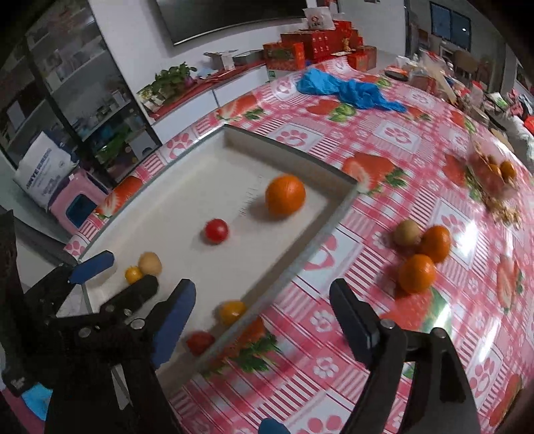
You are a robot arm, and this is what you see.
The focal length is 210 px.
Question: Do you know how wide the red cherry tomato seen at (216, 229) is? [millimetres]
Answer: Approximately 24 millimetres.

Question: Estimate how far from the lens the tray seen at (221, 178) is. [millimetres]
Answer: About 253 millimetres.

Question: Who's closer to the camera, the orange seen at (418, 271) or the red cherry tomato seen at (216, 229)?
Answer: The orange is closer to the camera.

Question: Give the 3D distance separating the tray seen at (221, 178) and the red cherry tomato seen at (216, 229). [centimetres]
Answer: ~9.2 centimetres

